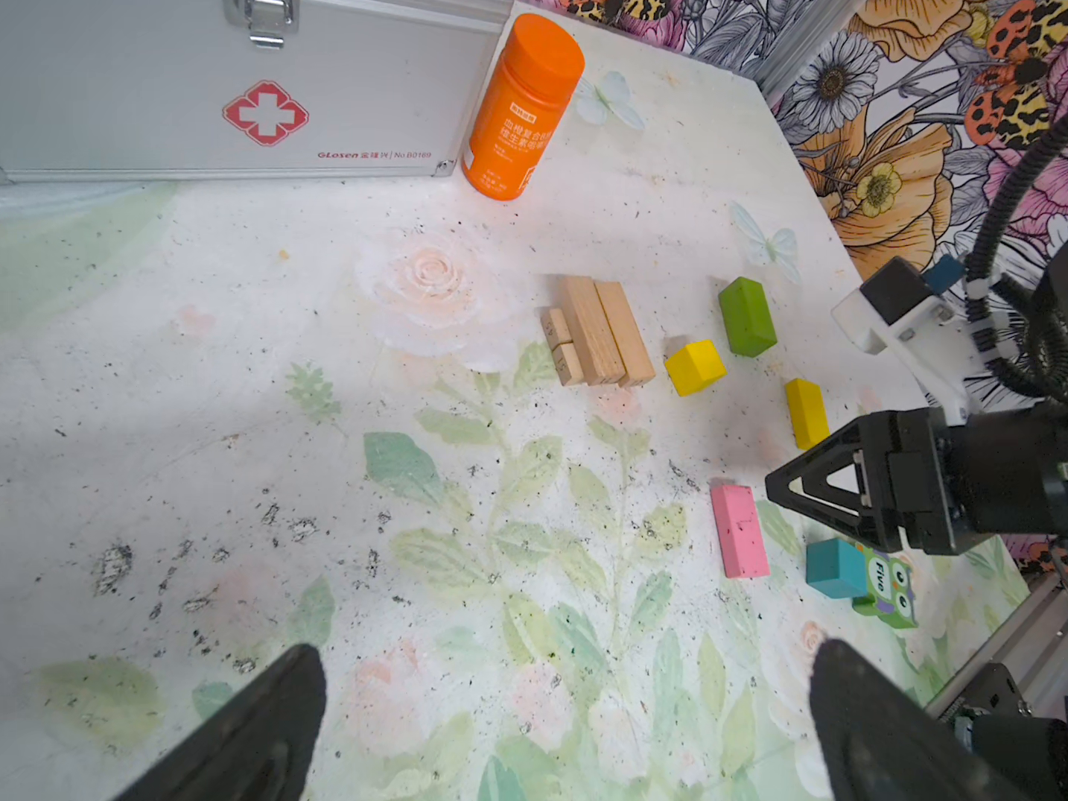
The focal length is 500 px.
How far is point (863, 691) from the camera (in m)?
0.08
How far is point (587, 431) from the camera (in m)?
0.35
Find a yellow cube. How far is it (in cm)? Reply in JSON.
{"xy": [695, 365], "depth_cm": 38.7}
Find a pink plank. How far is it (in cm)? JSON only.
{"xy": [735, 514], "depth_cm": 36.3}
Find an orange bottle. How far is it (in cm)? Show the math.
Location: (541, 58)
Edges: (485, 93), (557, 124)
Apparent size = √((557 − 485)² + (124 − 93)²) = 78 px
True size ≈ 5.1 cm
Depth = focal length × true size / apparent size = 500 × 5.1 / 78 = 32.7 cm
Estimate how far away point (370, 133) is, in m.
0.31
